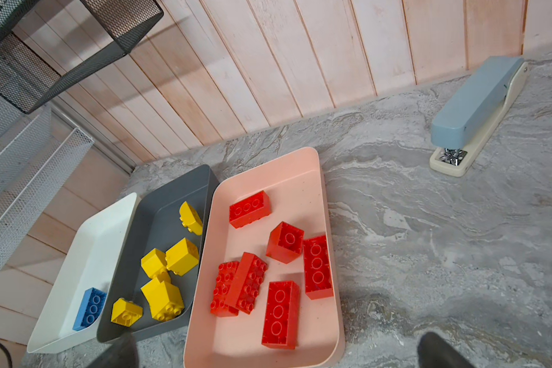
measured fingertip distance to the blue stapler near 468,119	11.8 inches
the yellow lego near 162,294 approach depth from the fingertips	9.3 inches
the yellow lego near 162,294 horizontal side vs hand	left
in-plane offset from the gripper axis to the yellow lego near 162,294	left by 6.3 inches, down by 8.8 inches
